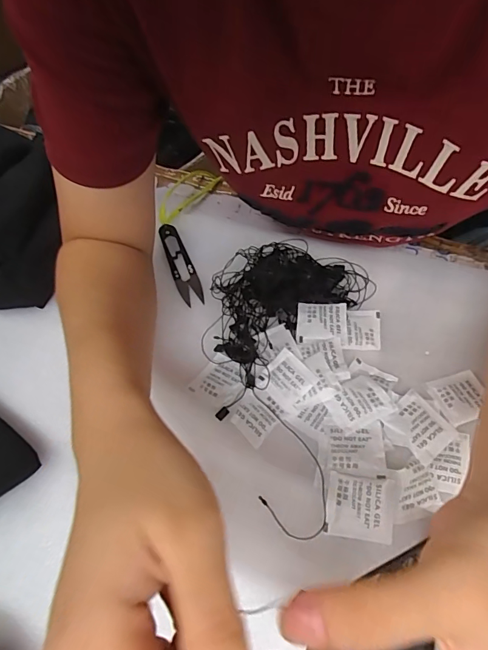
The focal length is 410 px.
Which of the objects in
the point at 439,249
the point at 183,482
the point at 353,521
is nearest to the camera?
the point at 183,482

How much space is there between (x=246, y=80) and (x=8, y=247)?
24.5 centimetres

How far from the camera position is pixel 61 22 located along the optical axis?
21.7 cm

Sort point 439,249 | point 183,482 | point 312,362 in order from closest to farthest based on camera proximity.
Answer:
point 183,482 < point 312,362 < point 439,249

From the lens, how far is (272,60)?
0.229 m

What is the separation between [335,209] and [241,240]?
0.533 ft

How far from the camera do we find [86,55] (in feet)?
0.759

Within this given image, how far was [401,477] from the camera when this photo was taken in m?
0.270

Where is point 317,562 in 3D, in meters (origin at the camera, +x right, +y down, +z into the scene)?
(0.047, 0.152, 0.264)

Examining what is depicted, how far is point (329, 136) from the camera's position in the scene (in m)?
0.263

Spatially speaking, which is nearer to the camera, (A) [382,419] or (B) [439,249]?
(A) [382,419]

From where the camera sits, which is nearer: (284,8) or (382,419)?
(284,8)

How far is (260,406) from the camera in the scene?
0.312m

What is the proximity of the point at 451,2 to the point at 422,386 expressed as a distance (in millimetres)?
239

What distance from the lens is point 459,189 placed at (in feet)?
0.815

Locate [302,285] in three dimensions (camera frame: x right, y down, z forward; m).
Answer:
(0.052, -0.035, 0.365)

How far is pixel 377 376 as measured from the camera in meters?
0.325

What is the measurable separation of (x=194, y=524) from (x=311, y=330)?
233mm

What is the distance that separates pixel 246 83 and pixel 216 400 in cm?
21.6

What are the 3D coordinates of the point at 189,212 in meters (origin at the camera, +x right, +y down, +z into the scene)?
(-0.060, -0.124, 0.457)

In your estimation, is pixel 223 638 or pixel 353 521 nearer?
pixel 223 638

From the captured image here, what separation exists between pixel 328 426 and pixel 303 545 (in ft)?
0.261

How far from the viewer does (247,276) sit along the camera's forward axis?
14.90 inches
